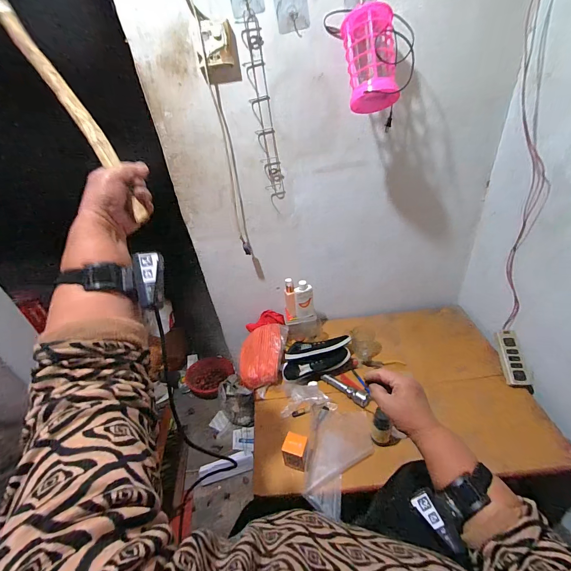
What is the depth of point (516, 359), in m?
0.95
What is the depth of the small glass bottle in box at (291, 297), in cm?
114.0
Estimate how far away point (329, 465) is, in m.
0.81
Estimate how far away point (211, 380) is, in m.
1.58
